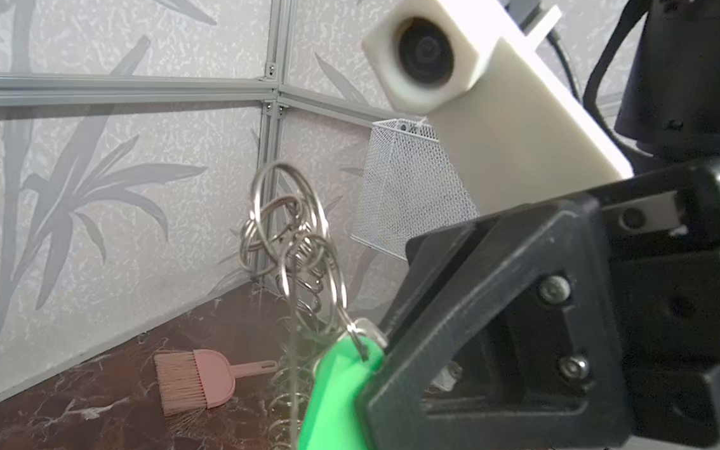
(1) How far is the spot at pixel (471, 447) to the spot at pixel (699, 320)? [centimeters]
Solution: 6.6 cm.
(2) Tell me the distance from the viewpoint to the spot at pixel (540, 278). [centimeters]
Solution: 12.7 cm.
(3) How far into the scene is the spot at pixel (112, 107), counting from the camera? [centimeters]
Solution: 59.8 cm.
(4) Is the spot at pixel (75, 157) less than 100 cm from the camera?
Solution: Yes.
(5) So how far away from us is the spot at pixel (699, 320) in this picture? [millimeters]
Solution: 123 mm.
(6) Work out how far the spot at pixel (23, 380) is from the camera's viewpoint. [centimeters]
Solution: 56.1 cm.
